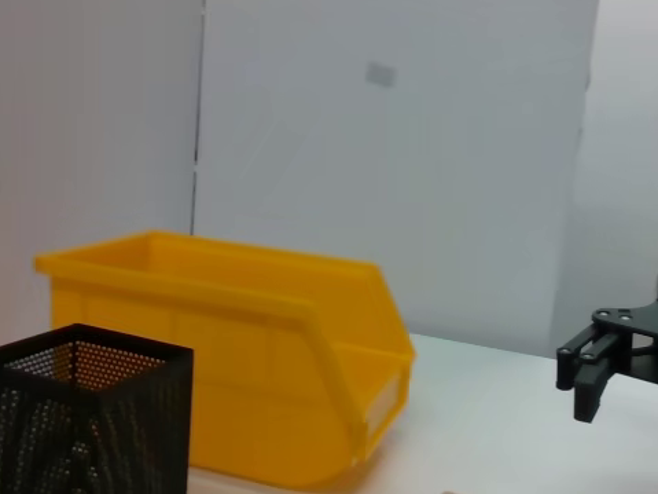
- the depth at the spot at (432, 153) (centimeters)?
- ~86 cm
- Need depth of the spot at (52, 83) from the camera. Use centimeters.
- ~67 cm
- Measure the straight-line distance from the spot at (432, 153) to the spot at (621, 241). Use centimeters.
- ~203 cm
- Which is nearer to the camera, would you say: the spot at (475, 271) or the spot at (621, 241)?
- the spot at (475, 271)
